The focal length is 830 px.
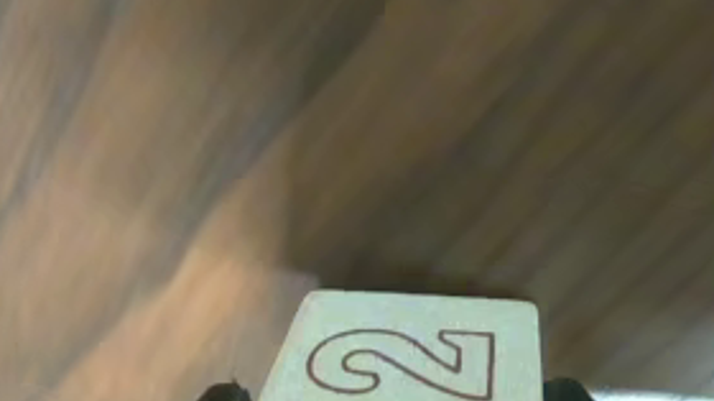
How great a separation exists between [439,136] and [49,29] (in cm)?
5.8

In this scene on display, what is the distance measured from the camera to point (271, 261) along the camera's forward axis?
11.4 centimetres

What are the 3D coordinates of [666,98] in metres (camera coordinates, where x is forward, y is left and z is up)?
(0.085, -0.032, 0.011)

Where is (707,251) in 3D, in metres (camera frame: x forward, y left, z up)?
(0.089, -0.038, -0.005)

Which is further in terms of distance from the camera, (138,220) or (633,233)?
(138,220)

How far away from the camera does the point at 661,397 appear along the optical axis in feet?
0.32

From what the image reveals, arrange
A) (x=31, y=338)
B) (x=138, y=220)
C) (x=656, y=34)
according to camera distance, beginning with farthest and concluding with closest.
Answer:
(x=31, y=338) > (x=138, y=220) > (x=656, y=34)

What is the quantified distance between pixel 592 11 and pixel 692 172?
20 mm

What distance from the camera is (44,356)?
14.1 centimetres

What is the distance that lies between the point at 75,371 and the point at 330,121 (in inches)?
2.71

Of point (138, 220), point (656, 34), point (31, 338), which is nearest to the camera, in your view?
point (656, 34)

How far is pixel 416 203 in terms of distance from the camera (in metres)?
0.10

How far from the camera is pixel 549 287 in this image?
0.10m

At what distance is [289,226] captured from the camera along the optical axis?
11.0 centimetres

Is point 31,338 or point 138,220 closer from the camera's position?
point 138,220

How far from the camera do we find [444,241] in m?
0.10

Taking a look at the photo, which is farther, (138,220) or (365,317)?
(138,220)

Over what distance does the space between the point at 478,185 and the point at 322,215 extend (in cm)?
2.2

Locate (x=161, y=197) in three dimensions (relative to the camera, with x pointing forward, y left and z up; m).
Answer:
(0.118, 0.027, 0.001)

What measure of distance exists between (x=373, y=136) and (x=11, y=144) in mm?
60

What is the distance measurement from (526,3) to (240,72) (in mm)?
38

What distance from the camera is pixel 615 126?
8.8 cm

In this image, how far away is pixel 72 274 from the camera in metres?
0.13
